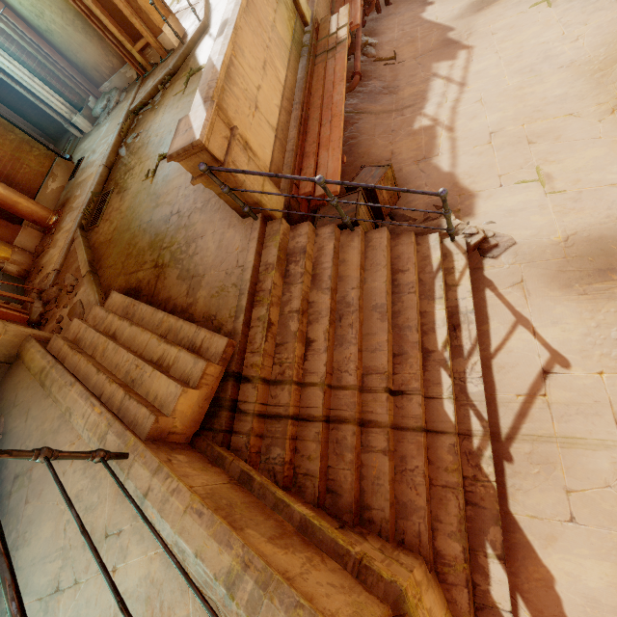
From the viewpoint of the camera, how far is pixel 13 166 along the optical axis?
25.2 ft

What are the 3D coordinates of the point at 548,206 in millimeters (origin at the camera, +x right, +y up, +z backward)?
(3200, 1359, -4121)

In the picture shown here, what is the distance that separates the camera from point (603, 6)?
5.79 m

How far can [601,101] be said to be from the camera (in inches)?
184

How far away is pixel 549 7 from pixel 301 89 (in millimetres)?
5977

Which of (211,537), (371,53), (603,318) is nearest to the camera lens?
(211,537)

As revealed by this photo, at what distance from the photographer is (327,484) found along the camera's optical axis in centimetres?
307

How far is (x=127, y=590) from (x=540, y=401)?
12.8 feet

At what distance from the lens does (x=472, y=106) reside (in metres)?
5.79

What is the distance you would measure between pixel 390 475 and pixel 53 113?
42.1 feet

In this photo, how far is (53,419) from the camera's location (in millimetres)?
3430

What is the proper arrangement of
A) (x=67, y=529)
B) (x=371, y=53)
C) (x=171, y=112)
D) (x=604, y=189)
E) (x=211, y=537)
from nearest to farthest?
(x=211, y=537), (x=67, y=529), (x=604, y=189), (x=171, y=112), (x=371, y=53)

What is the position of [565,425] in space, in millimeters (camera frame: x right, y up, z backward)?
(2508, -1144, -3012)

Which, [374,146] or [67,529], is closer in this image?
[67,529]

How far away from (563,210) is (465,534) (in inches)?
158

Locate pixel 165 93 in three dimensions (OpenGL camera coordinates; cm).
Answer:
(-369, 556, -796)

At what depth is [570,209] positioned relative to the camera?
3975 mm

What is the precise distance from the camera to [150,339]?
12.4 feet

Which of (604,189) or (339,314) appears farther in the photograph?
(604,189)

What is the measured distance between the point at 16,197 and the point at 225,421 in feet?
26.3

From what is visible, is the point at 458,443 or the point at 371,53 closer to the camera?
the point at 458,443

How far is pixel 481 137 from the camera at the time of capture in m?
5.29

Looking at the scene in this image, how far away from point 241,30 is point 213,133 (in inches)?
81.9
